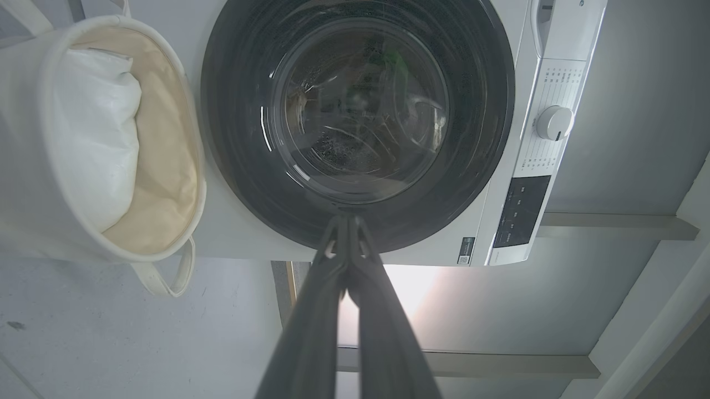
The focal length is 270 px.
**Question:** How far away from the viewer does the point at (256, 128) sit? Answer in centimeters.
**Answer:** 45.5 centimeters.

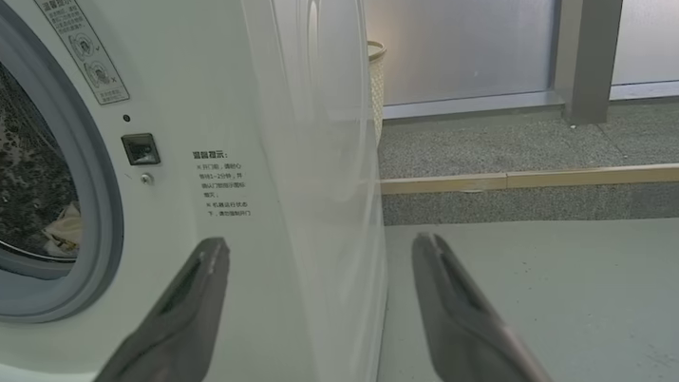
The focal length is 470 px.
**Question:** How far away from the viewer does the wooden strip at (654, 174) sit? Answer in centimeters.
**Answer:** 93.8 centimeters.

